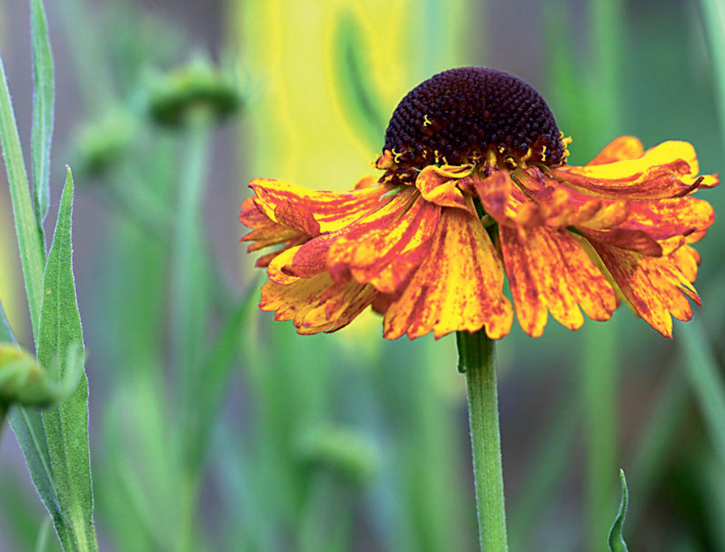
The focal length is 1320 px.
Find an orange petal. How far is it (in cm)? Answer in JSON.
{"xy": [641, 174], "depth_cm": 14.4}
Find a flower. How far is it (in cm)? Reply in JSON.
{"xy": [483, 225], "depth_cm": 14.1}
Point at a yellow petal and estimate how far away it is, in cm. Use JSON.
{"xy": [454, 285], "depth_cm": 13.1}
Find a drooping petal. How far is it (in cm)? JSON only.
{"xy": [368, 246], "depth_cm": 13.2}
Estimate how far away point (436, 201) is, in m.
0.137
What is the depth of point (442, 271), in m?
0.133
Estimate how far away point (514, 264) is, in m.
0.132
